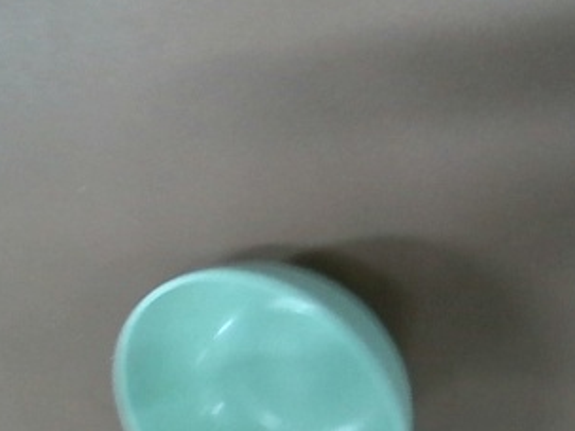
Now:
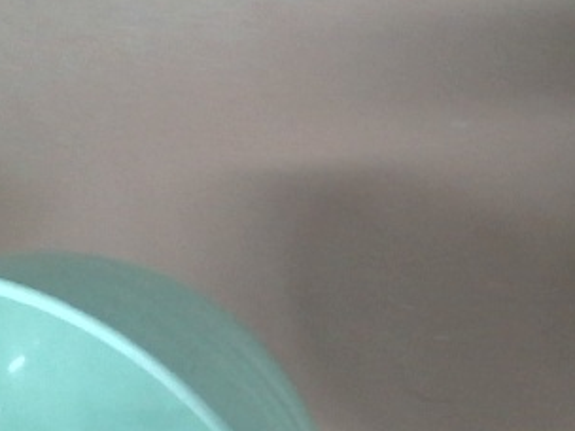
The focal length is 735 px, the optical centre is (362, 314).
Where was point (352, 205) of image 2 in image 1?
[16, 257]
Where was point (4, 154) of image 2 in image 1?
out of view
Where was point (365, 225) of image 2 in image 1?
[29, 273]
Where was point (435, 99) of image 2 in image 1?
[53, 169]
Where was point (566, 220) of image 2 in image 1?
[160, 257]
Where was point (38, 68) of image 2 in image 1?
out of view
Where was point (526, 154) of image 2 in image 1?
[122, 208]
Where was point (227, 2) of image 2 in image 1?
out of view
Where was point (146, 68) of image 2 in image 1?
out of view
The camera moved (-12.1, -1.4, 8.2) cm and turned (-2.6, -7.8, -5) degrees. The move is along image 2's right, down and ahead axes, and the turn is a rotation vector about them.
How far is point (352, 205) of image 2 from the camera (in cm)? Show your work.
In image 1: (16, 257)
Lens distortion: small
Without the rotation = (16, 257) rotated by (2.6, 7.8, 5) degrees = (137, 203)
Shift in x = 137 - 352 = -215 px
Pixels from centre = 137 - 362 = -225 px
Depth = (focal length × move right - pixels from centre × move ahead) / shift = (735 × (-12.1) - (-225) × 8.2) / (-215) = (-8893.5 - (-1845)) / (-215) = -7048.5 / (-215) = 32.8 cm
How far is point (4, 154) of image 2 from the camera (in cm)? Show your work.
In image 1: out of view, so can't triangulate
Depth by eye ≈ 43.4 cm
